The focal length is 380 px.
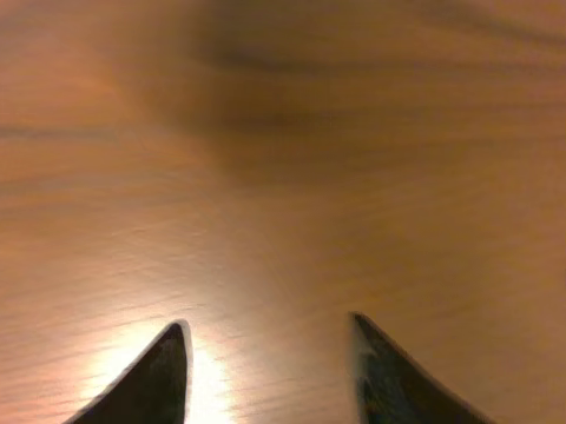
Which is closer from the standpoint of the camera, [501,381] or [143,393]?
[143,393]

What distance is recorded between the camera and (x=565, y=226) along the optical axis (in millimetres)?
190

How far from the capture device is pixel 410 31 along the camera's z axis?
0.17 m

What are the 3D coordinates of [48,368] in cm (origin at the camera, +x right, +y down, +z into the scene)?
(-10.4, 7.0, 16.3)

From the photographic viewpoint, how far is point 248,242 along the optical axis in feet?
0.55

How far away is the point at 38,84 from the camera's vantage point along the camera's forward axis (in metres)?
0.15

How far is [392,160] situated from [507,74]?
64 millimetres

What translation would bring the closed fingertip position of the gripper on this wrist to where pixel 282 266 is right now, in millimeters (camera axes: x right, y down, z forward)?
(6, -10, 77)

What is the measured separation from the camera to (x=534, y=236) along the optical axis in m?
0.19

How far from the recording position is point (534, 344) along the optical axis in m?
0.20

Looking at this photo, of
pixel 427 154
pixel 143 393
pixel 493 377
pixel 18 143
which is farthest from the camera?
pixel 493 377

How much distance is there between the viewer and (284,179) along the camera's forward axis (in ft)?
0.55

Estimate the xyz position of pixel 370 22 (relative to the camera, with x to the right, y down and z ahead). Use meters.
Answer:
(0.037, -0.081, 0.164)

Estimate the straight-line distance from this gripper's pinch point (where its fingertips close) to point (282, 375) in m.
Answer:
0.10

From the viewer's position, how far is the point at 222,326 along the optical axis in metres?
0.17

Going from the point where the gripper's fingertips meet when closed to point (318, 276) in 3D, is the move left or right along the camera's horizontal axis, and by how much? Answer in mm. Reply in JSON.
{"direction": "right", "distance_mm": 22}

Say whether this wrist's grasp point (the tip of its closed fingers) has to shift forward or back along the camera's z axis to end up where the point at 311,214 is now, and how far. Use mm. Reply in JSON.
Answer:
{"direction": "forward", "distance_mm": 75}

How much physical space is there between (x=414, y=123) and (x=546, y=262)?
96 millimetres

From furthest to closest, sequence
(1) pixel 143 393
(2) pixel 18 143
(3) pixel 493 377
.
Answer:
(3) pixel 493 377, (2) pixel 18 143, (1) pixel 143 393

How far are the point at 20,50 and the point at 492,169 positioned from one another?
208 mm

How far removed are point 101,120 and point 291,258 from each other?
0.327 feet

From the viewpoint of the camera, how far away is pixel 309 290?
17.6cm

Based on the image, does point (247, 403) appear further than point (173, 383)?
Yes

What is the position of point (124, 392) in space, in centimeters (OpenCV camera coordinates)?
(-2.6, 3.0, 6.1)

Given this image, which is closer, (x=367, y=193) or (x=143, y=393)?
(x=143, y=393)

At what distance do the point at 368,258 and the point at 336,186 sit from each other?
37 mm

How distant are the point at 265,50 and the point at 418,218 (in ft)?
0.33
